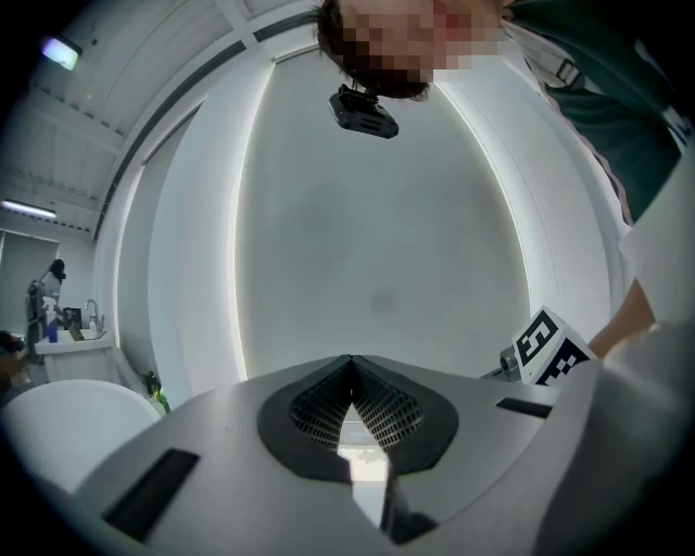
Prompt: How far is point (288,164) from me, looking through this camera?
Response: Point (288,164) sits 40.0 cm from the camera.

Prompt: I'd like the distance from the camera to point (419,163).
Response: The range from the camera to point (419,163) is 33.5 cm.

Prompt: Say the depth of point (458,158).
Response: Along the camera's viewing axis, point (458,158) is 31.7 cm out.

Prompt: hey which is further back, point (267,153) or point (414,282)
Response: In this photo, of point (267,153) and point (414,282), the more distant one is point (267,153).

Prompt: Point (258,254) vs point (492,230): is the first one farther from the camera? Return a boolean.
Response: True

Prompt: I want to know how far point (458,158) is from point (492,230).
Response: Point (458,158) and point (492,230) are 20.6 cm apart.

